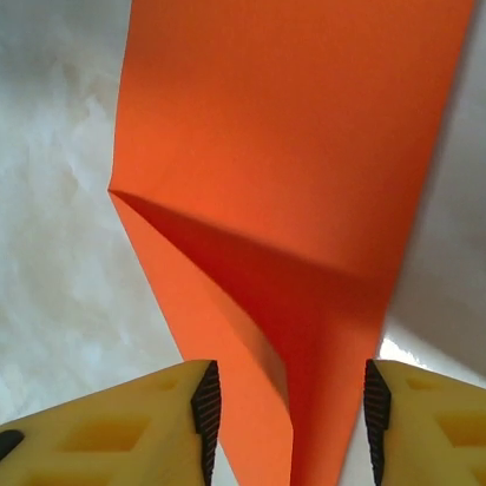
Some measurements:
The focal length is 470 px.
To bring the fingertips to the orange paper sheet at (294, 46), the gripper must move 0cm to the right, 6cm up and 5cm forward.
